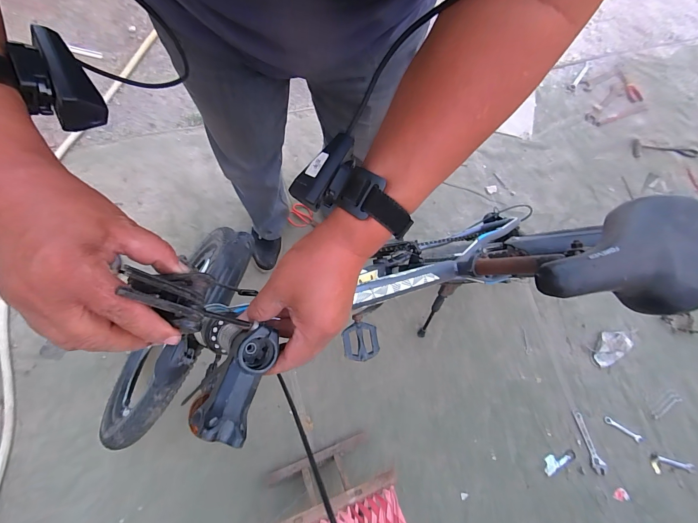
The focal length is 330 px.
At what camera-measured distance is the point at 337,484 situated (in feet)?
3.082

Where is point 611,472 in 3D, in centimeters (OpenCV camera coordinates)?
(77.9, 62.8, 100.5)

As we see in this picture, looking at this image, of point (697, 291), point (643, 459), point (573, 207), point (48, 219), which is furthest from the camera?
point (573, 207)

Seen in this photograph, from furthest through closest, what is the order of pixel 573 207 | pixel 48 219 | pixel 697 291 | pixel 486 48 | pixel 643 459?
pixel 573 207
pixel 643 459
pixel 697 291
pixel 486 48
pixel 48 219

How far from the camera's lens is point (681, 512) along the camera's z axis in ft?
3.238

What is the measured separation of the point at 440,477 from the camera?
98.5cm

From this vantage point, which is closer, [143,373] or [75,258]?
[75,258]

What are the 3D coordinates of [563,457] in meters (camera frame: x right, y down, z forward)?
(0.651, 0.596, 1.021)

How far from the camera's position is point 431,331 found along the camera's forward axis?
109.3 cm

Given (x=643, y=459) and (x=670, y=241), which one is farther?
(x=643, y=459)

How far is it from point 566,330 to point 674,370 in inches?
14.86

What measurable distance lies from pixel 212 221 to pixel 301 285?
965 mm

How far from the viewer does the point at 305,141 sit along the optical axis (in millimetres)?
1212

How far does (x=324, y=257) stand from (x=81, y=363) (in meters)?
1.100

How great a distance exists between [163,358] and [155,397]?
3.13 inches

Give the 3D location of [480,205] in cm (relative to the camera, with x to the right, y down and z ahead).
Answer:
(49.4, -21.2, 125.9)

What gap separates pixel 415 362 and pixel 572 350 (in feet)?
1.730

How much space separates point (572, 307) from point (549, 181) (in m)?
0.481

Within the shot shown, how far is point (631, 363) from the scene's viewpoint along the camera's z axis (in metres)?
1.106

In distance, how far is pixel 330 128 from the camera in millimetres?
702

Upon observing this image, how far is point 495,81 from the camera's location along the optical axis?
22.1 centimetres

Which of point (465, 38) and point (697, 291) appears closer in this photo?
point (465, 38)

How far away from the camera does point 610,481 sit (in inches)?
39.28
